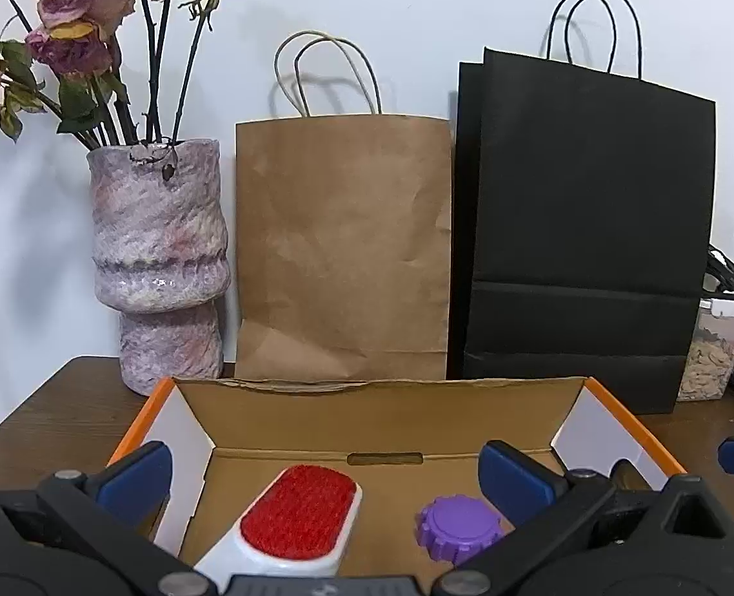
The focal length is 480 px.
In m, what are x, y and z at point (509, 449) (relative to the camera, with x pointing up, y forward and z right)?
(-0.043, 0.131, 0.042)

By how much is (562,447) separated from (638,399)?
140 millimetres

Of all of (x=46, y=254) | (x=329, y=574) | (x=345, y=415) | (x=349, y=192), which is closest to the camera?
(x=329, y=574)

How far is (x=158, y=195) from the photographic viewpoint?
362 mm

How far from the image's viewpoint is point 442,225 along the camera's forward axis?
0.432 metres

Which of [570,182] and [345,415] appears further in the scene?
[570,182]

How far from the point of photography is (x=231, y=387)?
33.3cm

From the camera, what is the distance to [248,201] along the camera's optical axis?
45.0cm

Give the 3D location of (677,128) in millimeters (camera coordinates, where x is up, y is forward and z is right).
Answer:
(161, 363, 293)

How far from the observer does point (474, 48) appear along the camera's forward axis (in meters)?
0.443

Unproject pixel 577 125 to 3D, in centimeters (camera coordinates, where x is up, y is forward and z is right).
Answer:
(14.9, 36.9, 18.3)

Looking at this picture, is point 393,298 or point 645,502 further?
point 393,298

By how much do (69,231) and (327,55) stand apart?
35.5 centimetres

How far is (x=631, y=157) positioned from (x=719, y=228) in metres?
0.263

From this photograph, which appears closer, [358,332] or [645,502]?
[645,502]

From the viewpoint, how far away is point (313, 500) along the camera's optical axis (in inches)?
9.83

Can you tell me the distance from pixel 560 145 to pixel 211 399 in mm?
348

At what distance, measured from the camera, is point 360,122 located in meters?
0.416

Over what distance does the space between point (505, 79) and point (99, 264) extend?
38.7cm

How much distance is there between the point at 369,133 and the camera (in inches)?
16.42

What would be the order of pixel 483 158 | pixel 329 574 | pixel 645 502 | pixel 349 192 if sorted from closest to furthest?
pixel 645 502 < pixel 329 574 < pixel 483 158 < pixel 349 192

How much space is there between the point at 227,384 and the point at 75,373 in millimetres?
261

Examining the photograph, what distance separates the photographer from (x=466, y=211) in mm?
427
